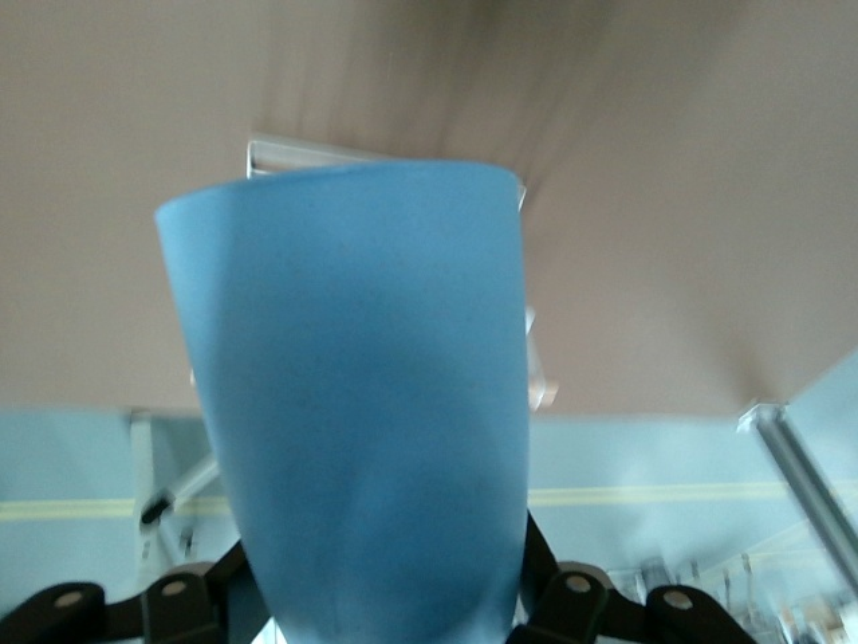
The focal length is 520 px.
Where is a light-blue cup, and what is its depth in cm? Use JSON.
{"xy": [355, 415], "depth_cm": 8.9}
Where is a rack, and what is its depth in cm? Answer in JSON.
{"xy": [288, 152], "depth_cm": 39.6}
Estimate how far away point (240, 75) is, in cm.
35.0
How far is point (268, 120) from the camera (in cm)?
37.6
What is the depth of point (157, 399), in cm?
61.5
